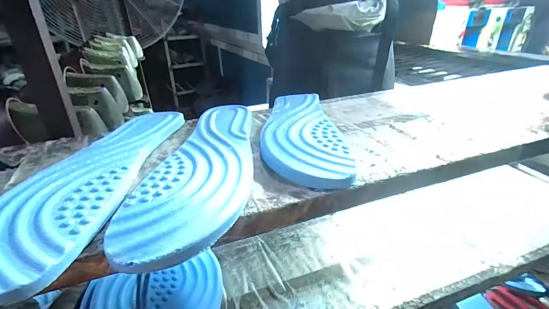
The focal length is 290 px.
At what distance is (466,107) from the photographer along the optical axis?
1.207ft

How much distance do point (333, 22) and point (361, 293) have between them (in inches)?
21.37

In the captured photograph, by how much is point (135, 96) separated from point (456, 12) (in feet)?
6.21

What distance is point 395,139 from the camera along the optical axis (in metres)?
0.29

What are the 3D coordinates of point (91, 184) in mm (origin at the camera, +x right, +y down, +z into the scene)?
(-133, 22, 214)

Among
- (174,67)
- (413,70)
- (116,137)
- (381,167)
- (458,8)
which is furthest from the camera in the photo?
(174,67)

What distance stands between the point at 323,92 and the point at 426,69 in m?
1.08

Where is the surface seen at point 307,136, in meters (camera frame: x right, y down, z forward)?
(0.032, -0.017, 0.279)

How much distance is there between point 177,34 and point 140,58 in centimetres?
160.2

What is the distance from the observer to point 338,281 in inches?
15.67

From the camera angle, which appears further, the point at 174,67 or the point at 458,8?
the point at 174,67

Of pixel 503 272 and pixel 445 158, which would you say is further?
pixel 503 272

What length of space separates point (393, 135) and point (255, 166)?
0.15m

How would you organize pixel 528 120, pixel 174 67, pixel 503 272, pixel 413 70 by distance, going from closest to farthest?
pixel 528 120, pixel 503 272, pixel 413 70, pixel 174 67

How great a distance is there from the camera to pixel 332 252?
0.44m

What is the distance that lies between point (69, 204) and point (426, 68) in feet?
5.54

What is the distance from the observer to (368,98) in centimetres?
40.8

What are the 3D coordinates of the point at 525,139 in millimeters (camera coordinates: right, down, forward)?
(239, -14, 278)

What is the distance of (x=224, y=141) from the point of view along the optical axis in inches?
10.69

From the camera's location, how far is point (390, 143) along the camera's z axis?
0.28 metres

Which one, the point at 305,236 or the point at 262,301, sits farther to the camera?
the point at 305,236

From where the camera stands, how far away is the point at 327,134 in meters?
0.28

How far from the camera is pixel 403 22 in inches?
62.47
